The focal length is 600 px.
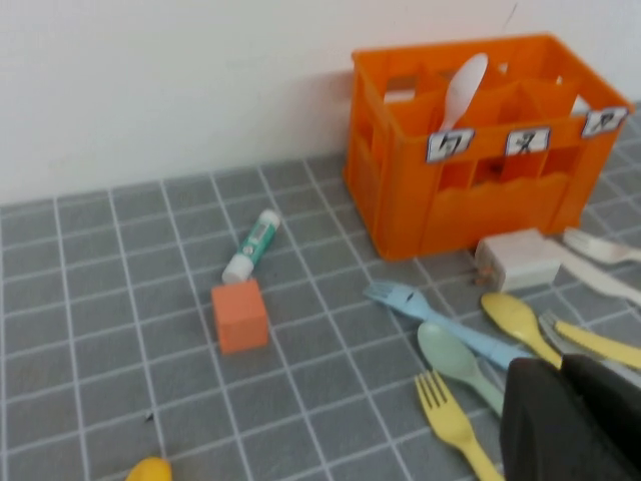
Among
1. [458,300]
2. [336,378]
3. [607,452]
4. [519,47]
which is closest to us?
[607,452]

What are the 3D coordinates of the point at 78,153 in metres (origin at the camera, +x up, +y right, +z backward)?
(0.092, -0.229, -0.586)

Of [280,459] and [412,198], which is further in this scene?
[412,198]

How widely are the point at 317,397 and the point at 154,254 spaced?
8.25 inches

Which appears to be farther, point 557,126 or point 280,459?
point 557,126

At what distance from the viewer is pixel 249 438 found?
0.427 metres

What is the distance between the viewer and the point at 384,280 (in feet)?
1.779

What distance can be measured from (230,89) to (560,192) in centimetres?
32.3

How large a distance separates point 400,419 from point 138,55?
37.8cm

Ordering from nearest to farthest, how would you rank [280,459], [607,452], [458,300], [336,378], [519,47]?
[607,452] → [280,459] → [336,378] → [458,300] → [519,47]

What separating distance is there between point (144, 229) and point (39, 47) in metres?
0.178

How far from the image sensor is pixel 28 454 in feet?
1.355

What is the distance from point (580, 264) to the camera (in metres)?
0.566

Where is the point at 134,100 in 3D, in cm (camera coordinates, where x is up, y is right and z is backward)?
(13.8, -16.9, -56.6)

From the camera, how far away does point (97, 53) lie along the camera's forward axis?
0.524 m

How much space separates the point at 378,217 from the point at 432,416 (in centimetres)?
18.5

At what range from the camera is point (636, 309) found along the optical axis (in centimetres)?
52.8

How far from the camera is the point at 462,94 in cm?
50.0

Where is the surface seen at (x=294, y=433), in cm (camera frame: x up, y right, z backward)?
(-13.1, -1.6, -43.1)

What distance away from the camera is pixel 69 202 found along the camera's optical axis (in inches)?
23.70

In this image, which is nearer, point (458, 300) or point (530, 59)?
point (458, 300)

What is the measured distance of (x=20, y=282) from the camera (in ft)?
1.721

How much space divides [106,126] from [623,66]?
0.587 m
